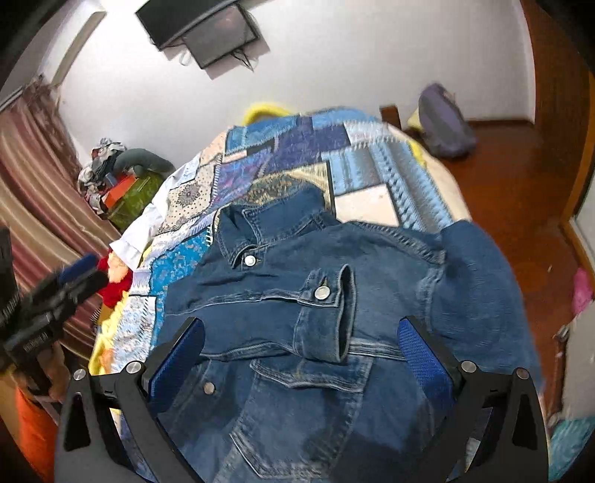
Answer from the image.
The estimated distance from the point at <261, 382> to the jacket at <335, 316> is 4.5 inches.
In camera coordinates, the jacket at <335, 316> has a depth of 8.9 inches.
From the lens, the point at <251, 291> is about 12.5 inches away.
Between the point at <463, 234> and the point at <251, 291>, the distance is 10.7 inches.
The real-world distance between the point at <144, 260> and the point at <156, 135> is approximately 54.8 inches.
